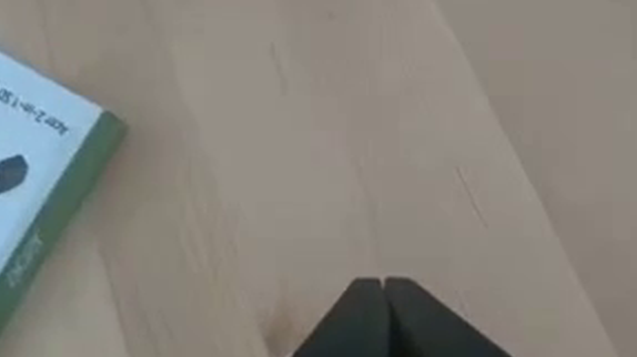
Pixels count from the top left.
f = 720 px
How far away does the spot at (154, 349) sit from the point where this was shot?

That's 23.2 cm.

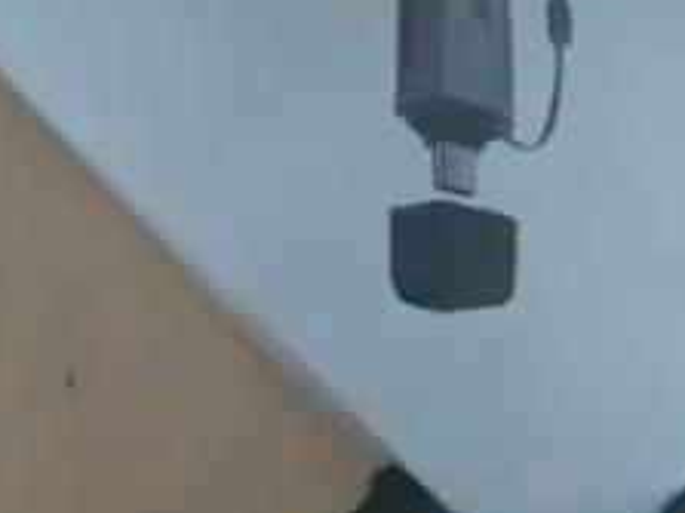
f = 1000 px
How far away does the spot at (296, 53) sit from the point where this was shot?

That's 10.6 cm.

